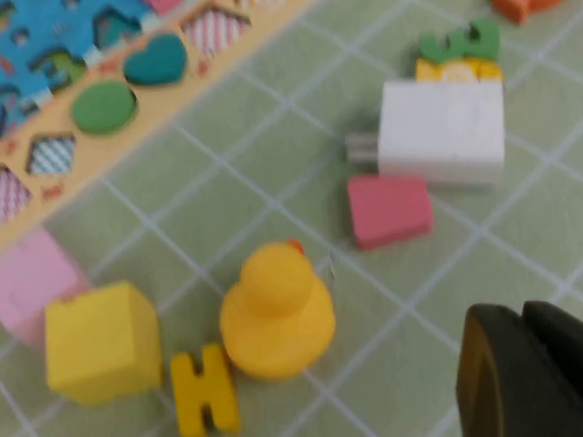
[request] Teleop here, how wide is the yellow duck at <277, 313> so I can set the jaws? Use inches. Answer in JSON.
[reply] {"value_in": 2}
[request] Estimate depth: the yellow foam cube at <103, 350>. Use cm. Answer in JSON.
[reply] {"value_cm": 26}
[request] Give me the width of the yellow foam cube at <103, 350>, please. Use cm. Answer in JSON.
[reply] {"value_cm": 5}
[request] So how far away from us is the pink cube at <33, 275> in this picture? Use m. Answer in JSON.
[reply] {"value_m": 0.28}
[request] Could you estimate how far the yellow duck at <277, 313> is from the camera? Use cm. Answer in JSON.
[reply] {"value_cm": 26}
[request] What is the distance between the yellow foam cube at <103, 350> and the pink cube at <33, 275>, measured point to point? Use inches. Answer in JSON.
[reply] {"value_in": 2}
